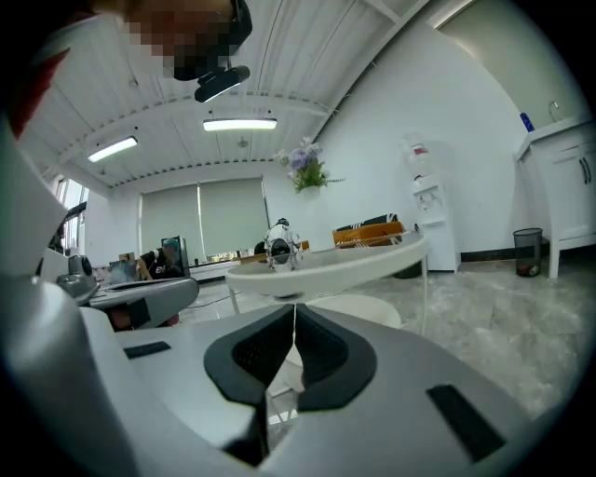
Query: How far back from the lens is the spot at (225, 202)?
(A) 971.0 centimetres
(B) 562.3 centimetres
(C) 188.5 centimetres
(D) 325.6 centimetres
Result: D
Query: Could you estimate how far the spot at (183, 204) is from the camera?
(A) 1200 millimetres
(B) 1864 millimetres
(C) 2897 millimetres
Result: C
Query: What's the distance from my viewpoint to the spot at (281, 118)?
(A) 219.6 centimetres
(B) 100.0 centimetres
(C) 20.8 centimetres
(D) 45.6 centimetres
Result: A
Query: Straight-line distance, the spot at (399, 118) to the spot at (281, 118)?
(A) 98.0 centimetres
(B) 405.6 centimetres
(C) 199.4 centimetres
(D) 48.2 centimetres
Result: C
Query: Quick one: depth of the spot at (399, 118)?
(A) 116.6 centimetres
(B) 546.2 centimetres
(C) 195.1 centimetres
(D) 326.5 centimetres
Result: A
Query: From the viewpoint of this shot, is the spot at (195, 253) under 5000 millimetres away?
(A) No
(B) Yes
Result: B
